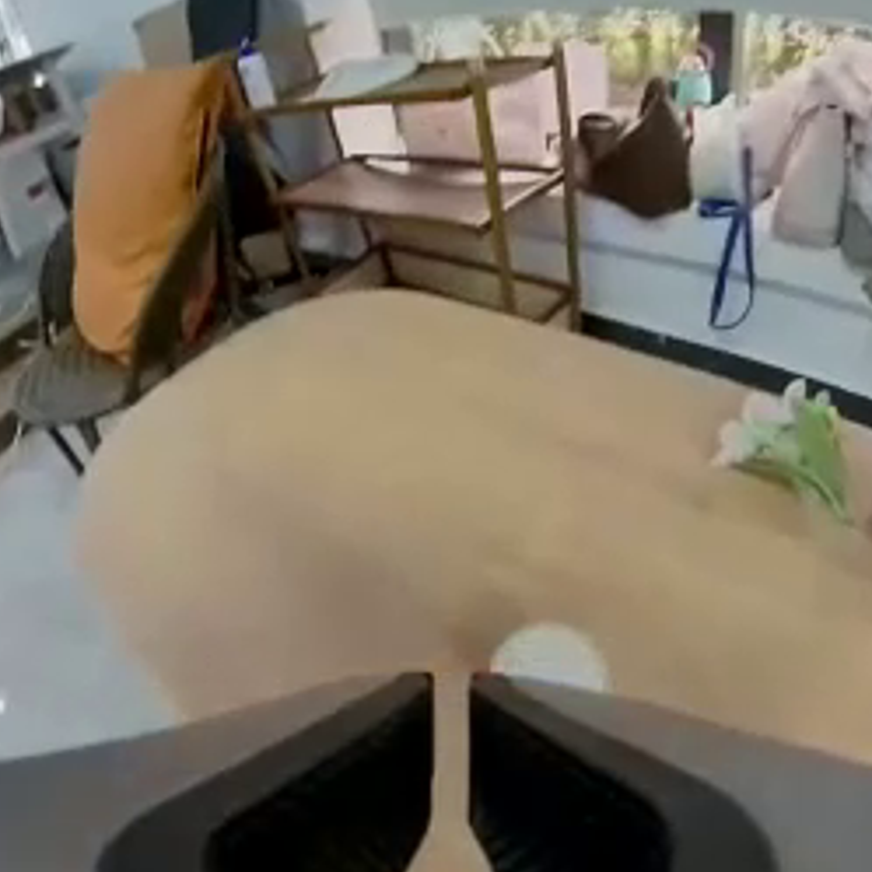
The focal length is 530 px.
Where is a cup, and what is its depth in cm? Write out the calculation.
Pixel: (541, 660)
Edges: (500, 646), (604, 662)
Apparent span = sqrt((604 - 500)^2 + (662 - 646)^2) = 105 px
Real span ≈ 5.4 cm
Distance = focal length * real span / apparent span = 530 * 5.4 / 105 = 27.3 cm
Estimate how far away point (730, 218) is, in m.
0.890
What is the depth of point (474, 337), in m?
0.591
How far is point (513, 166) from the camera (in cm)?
103.0
